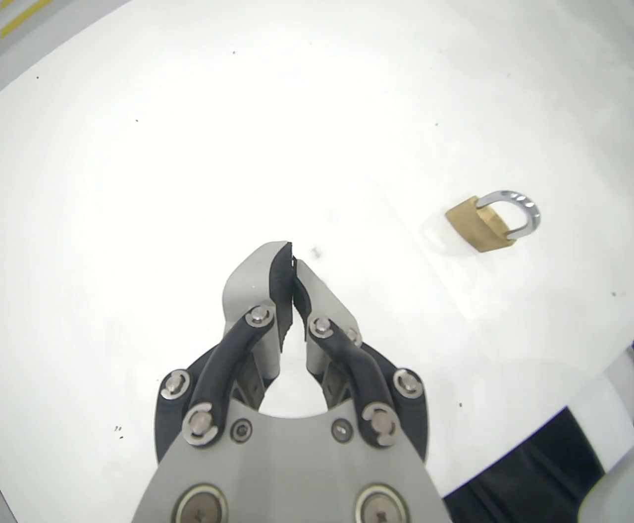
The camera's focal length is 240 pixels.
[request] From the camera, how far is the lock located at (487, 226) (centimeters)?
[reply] 16.5 cm
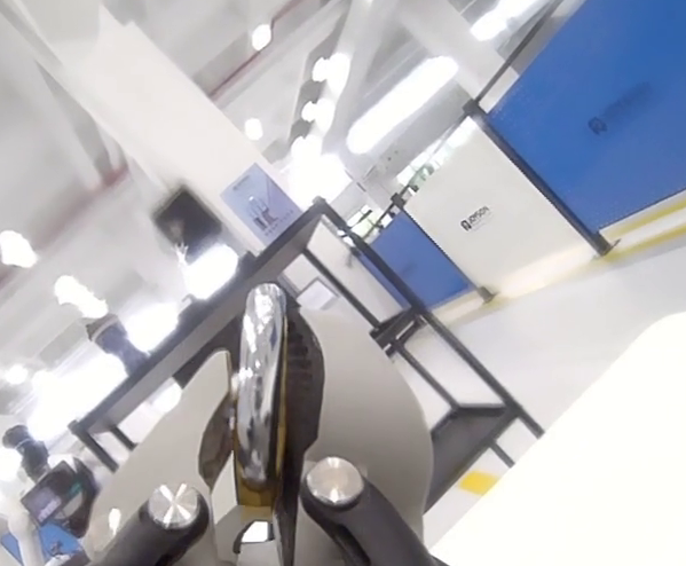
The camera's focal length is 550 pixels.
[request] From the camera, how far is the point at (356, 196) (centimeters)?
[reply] 551.6 cm
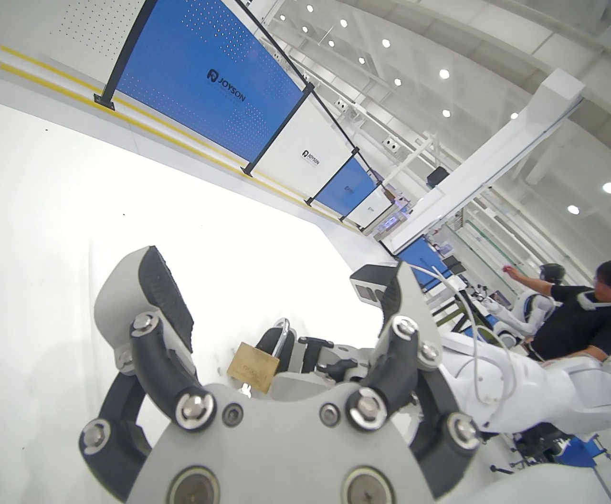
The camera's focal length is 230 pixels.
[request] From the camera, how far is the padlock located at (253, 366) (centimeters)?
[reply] 20.6 cm
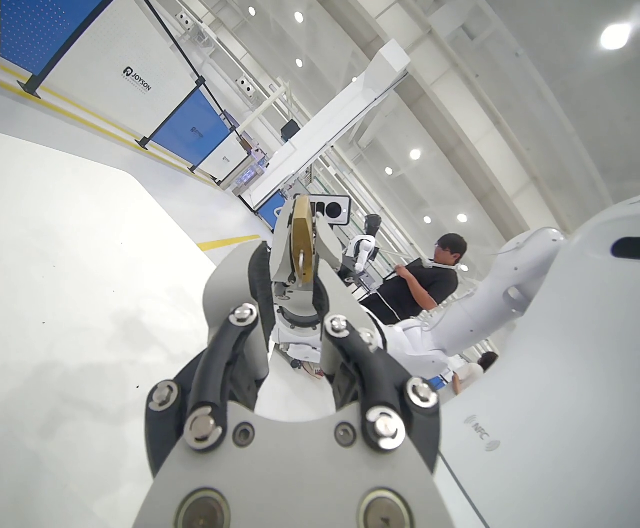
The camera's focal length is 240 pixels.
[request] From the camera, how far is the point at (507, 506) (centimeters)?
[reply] 14.8 cm
